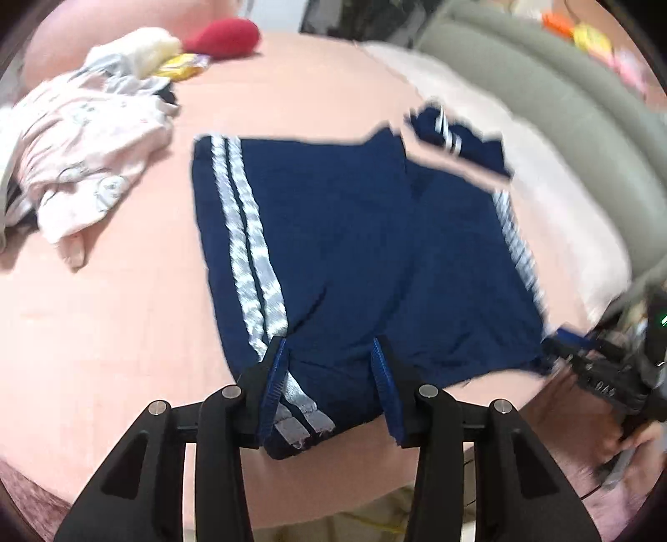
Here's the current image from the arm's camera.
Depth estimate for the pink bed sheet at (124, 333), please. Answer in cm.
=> 11.2 centimetres
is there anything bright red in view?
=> yes, a rounded red thing near the top
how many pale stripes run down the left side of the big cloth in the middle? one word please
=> two
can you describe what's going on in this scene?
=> a dark navy cloth with shiny pale stripes is spread out on a pink-covered bed, with a smaller bundle of similar fabric behind it. a pile of crumpled light-coloured clothes sits to the left, and a padded grey-green edge curves along the right. black gripper jaws reach in from the bottom, and another gripper shows at the right edge.
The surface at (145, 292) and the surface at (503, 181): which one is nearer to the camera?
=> the surface at (145, 292)
